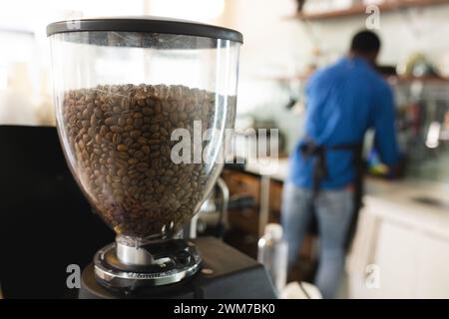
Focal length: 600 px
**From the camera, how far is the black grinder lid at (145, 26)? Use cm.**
approx. 57.3 centimetres

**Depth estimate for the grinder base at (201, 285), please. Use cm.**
approx. 62.3 centimetres

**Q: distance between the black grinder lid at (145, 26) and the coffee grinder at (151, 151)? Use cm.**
approx. 12.3 centimetres

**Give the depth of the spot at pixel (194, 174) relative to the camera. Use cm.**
approx. 64.9 centimetres

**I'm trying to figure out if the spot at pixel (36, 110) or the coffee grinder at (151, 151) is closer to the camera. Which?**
the coffee grinder at (151, 151)

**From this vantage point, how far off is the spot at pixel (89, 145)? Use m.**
approx. 0.620 metres

